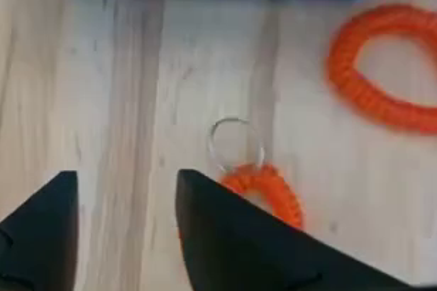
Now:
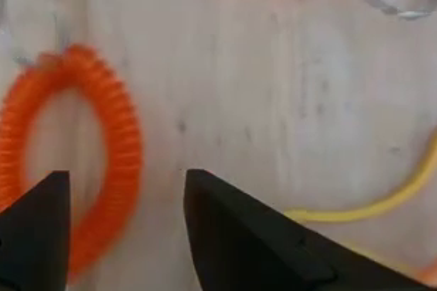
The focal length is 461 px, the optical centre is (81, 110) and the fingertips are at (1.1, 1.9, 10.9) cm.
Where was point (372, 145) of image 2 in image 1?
out of view
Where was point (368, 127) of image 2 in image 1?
out of view
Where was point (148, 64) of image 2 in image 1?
[314, 184]
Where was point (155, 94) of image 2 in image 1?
[317, 205]
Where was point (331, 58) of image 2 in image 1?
out of view
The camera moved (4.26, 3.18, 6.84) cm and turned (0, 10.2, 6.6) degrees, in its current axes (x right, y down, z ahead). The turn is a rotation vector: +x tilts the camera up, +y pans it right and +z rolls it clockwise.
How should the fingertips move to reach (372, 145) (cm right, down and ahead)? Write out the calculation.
In image 1: out of view, so can't triangulate
Depth by eye ≈ 11.3 cm
Right of the camera = (x - centre x) * depth / focal length = (372 - 81) * 11.3 / 461 = 7.1 cm
Down from the camera = (y - centre y) * depth / focal length = (145 - 110) * 11.3 / 461 = 0.9 cm
From the fingertips = (right, down, depth) - fingertips = (7.1, 0.9, 11.3) - (1.1, 1.9, 10.9) = (6.0, -1.0, 0.4) cm
Between the fingers? no
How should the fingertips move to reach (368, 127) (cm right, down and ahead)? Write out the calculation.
In image 1: out of view, so can't triangulate
Depth by eye ≈ 11.4 cm
Right of the camera = (x - centre x) * depth / focal length = (368 - 81) * 11.4 / 461 = 7.1 cm
Down from the camera = (y - centre y) * depth / focal length = (127 - 110) * 11.4 / 461 = 0.4 cm
From the fingertips = (right, down, depth) - fingertips = (7.1, 0.4, 11.4) - (1.1, 1.9, 10.9) = (6.0, -1.5, 0.5) cm
Between the fingers? no
